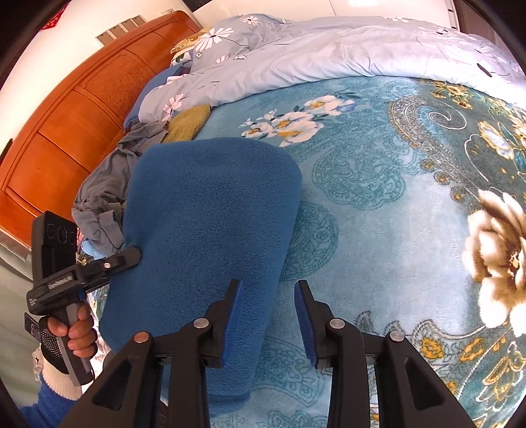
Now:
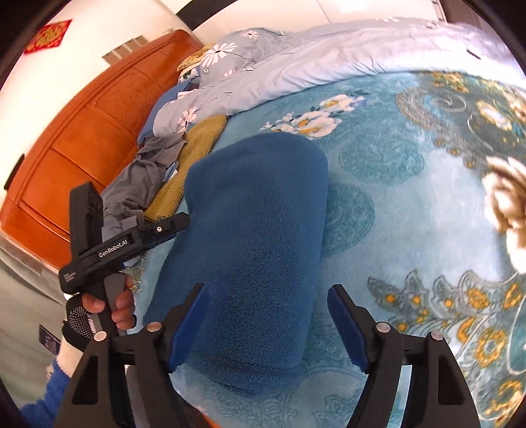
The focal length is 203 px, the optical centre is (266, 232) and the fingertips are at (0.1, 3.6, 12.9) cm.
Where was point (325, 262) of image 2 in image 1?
[278, 287]
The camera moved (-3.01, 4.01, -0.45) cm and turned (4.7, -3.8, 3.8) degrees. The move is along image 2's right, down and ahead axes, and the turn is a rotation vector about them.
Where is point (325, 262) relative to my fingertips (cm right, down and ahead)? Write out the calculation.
Match in image 1: (278, 287)
Lens distortion: small
Corrected for the turn = (278, 287) rotated by (-4.7, 3.8, -3.8) degrees = (296, 304)
Disparity in y = 304 - 262 = 42 px
Pixels from centre = 304 - 232 = 72 px
Depth = (focal length * move down - pixels from centre * move ahead) / disparity = (203 * 4.01 - 72 * (-0.45)) / 42 = (814.03 - (-32.4)) / 42 = 846.43 / 42 = 20.2 cm
Right of the camera ≈ 6.1 cm
Down from the camera ≈ 3.1 cm
From the fingertips = (right, down, depth) - fingertips = (6.1, 3.1, 20.2) - (0.1, 3.6, 12.9) = (6.0, -0.5, 7.3) cm
Between the fingers? no
